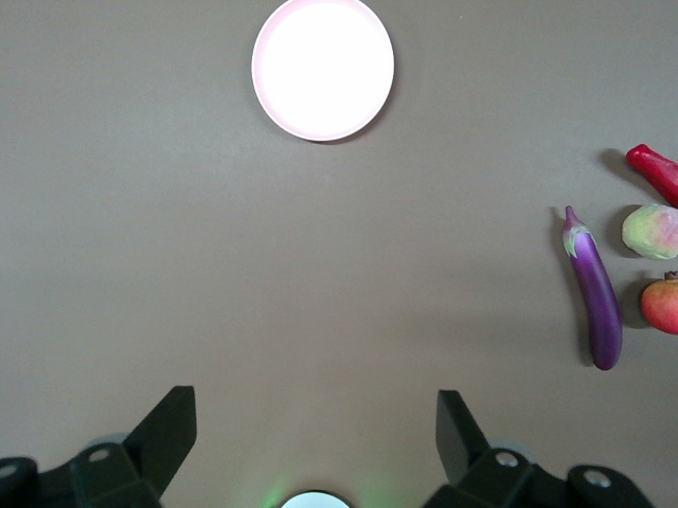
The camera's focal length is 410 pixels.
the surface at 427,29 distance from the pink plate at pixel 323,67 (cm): 15
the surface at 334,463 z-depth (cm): 68
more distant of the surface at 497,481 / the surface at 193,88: surface at 193,88
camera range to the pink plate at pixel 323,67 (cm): 58
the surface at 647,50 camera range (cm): 56
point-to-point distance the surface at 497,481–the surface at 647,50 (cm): 69
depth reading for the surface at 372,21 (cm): 56
